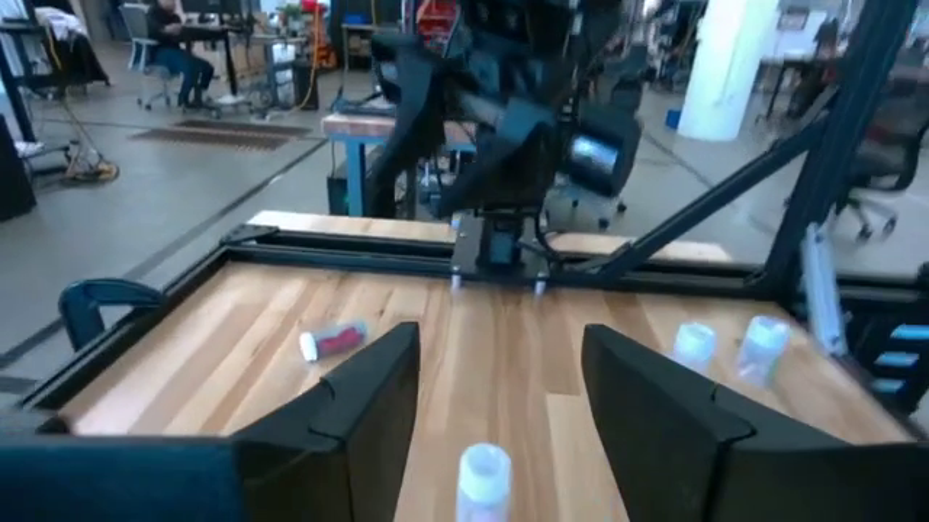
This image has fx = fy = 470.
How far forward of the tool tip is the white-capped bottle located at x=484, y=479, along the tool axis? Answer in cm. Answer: The white-capped bottle located at x=484, y=479: 12.5 centimetres.
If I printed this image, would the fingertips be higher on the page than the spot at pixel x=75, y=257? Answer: No.
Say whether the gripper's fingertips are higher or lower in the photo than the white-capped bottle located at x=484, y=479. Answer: In the photo, the gripper's fingertips appear higher than the white-capped bottle located at x=484, y=479.
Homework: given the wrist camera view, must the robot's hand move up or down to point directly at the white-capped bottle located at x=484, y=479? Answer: Down, as the camera sees it.
